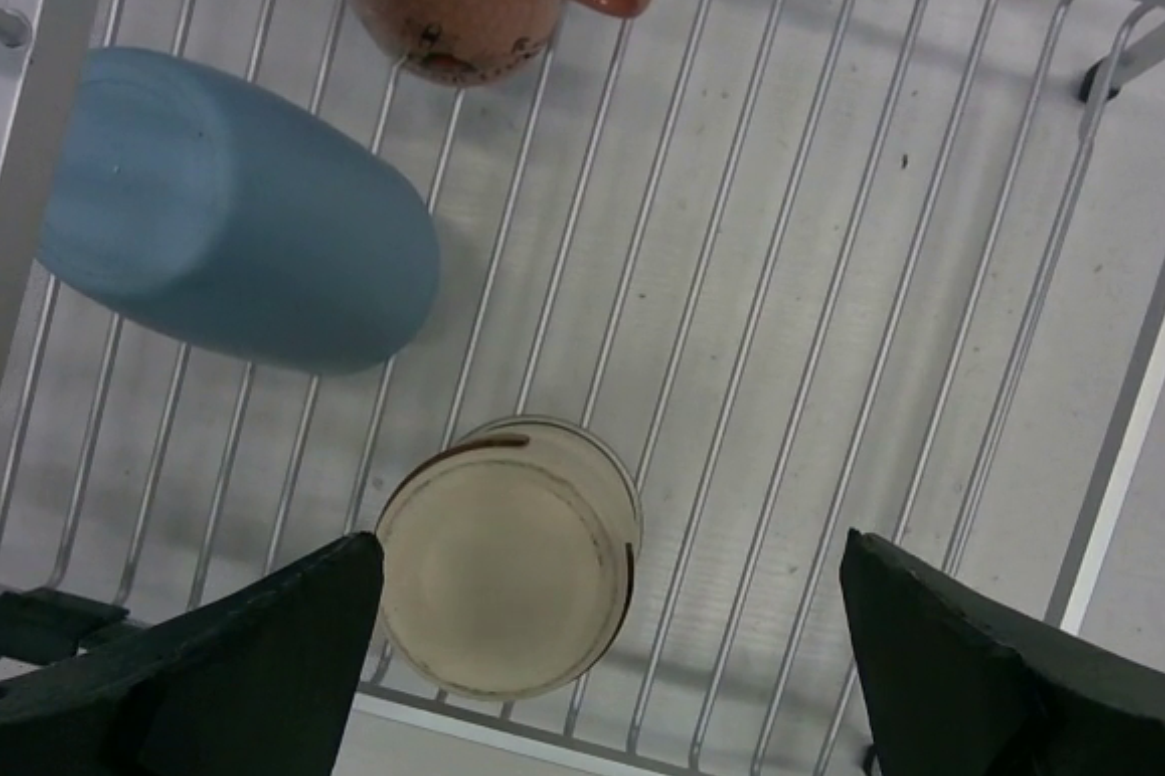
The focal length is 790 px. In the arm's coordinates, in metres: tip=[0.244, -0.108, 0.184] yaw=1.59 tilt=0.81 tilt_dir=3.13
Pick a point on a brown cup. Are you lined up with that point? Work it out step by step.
Brown cup: at (461, 31)
Going straight down, the gripper lands at: (604, 555)
Gap right in the image ≈ -0.042 m
Gap up in the image ≈ 0.148 m
Image right, in the arm's axes = (cos(yaw), sin(yaw)) = (cos(1.59), sin(1.59)) = (-0.019, 1.000)
Image up, in the arm's axes = (-sin(yaw), cos(yaw)) = (-1.000, -0.019)
Move = gap right × image right + gap up × image up = -0.042 × (-0.019, 1.000) + 0.148 × (-1.000, -0.019) = (-0.147, -0.045) m
Target = tip + move = (0.244, -0.108) + (-0.147, -0.045) = (0.097, -0.153) m
Distance to move = √((-0.147)² + (-0.045)²) = 0.154 m
Lined up (within 0.02 m)? 0.154 ≥ 0.02, so no
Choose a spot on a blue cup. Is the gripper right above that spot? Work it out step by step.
Blue cup: at (216, 212)
Going straight down, the gripper lands at: (604, 555)
Gap right in the image ≈ -0.082 m
Gap up in the image ≈ 0.077 m
Image right, in the arm's axes = (cos(yaw), sin(yaw)) = (cos(1.59), sin(1.59)) = (-0.019, 1.000)
Image up, in the arm's axes = (-sin(yaw), cos(yaw)) = (-1.000, -0.019)
Move = gap right × image right + gap up × image up = -0.082 × (-0.019, 1.000) + 0.077 × (-1.000, -0.019) = (-0.075, -0.083) m
Target = tip + move = (0.244, -0.108) + (-0.075, -0.083) = (0.169, -0.191) m
Distance to move = √((-0.075)² + (-0.083)²) = 0.112 m
Lined up (within 0.02 m)? 0.112 ≥ 0.02, so no
